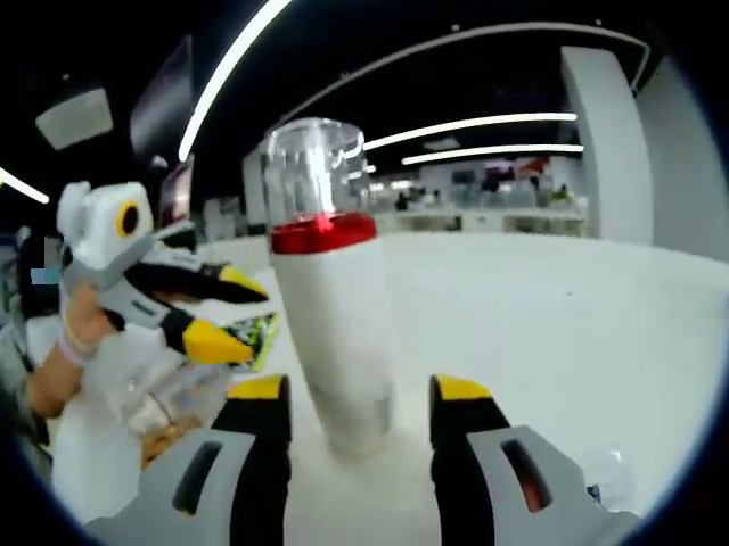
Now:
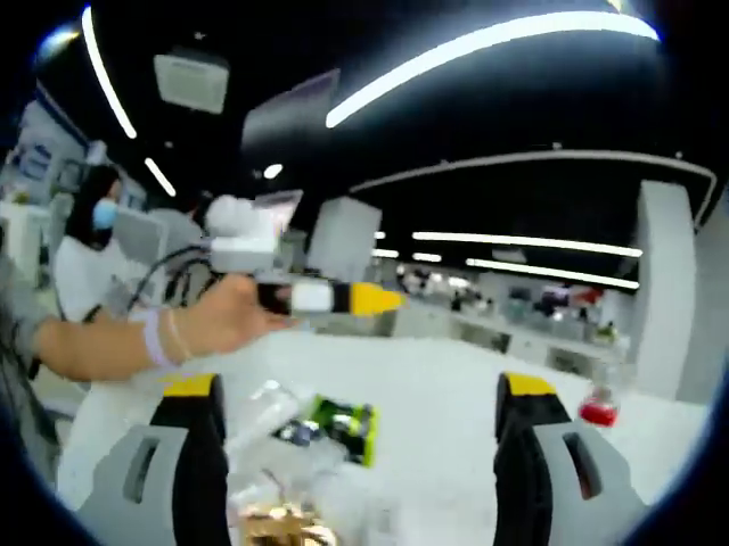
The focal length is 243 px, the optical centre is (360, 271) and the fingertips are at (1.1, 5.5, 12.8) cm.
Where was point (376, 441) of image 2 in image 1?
[275, 339]
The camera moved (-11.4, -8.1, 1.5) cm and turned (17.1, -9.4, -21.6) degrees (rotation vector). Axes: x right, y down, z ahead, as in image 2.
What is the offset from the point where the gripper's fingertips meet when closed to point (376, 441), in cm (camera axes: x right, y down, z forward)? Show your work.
In image 1: (275, 339)
Lens distortion: too large to triangulate
Depth by eye ~ 23.7 cm
Right of the camera ~ 1.9 cm
Down from the camera ~ 20.3 cm
From the fingertips = (right, down, depth) - fingertips = (1.9, 20.3, 23.7) - (1.1, 5.5, 12.8) = (0.8, 14.8, 10.9) cm
Between the fingers? no
